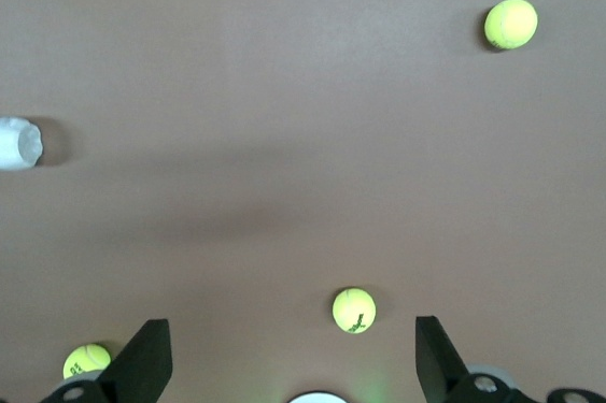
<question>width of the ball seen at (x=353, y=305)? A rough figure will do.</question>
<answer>around 7 cm</answer>
